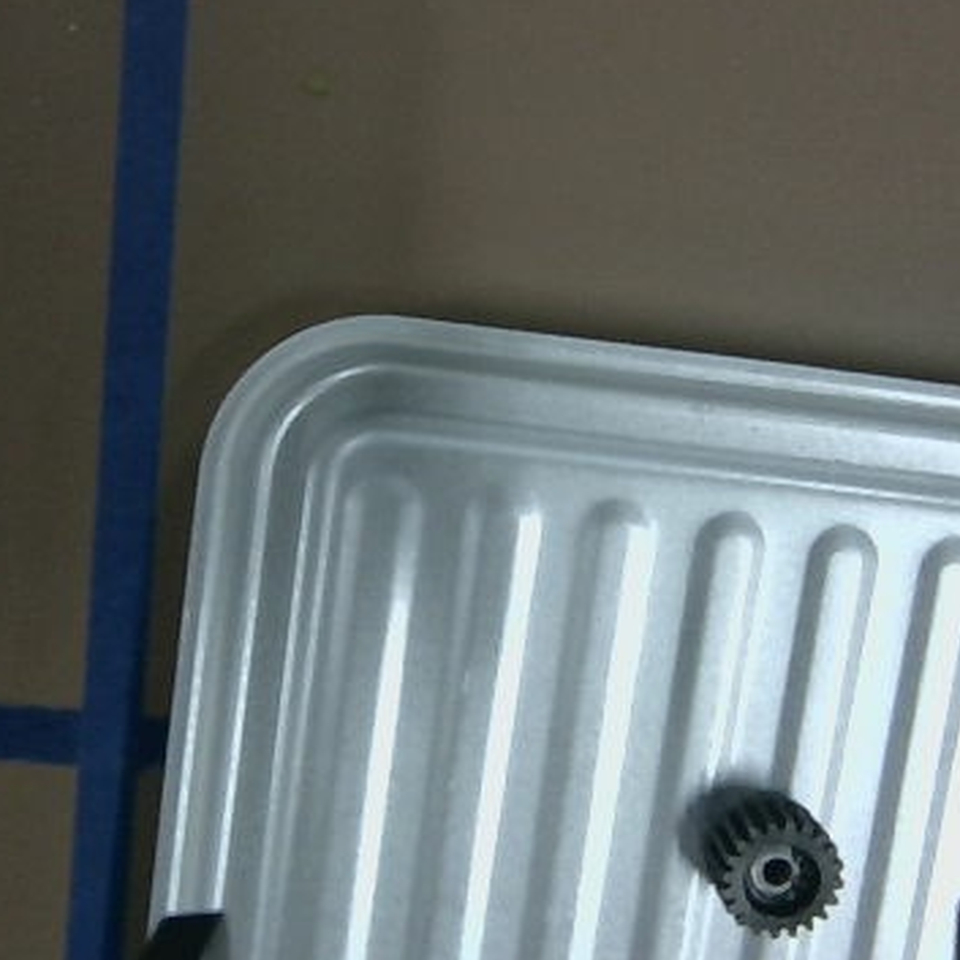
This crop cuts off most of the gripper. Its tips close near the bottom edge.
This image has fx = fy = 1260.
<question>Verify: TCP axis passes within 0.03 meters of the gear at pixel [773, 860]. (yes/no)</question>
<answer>No</answer>
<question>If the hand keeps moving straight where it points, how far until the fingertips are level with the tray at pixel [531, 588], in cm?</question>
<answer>6.1</answer>
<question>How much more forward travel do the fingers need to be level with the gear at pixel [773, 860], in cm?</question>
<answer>6.1</answer>
